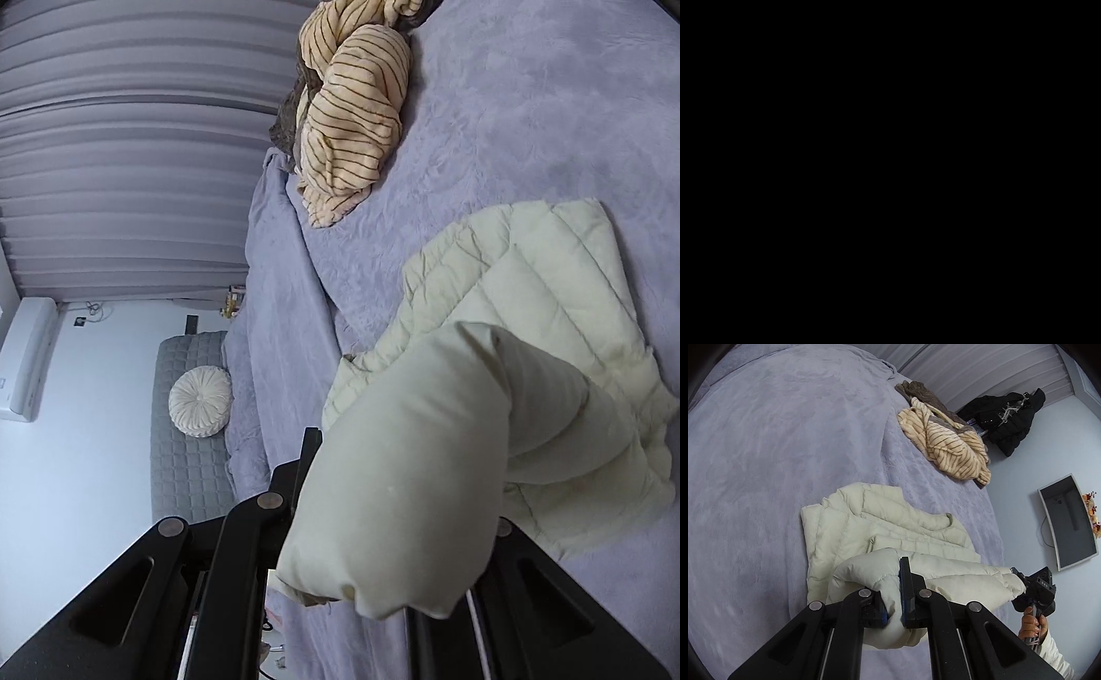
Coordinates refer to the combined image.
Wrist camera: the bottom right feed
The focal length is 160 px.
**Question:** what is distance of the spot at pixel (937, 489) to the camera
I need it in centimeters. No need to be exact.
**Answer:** 47 centimeters

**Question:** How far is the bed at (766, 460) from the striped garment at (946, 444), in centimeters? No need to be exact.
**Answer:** 50 centimeters

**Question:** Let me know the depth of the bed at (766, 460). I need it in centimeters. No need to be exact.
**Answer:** 18 centimeters

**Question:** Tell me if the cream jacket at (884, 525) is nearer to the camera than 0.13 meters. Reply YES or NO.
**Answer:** NO

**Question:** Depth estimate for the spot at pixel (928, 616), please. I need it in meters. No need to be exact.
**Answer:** 0.07 meters

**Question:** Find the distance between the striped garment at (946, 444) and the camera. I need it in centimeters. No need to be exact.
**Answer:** 47 centimeters

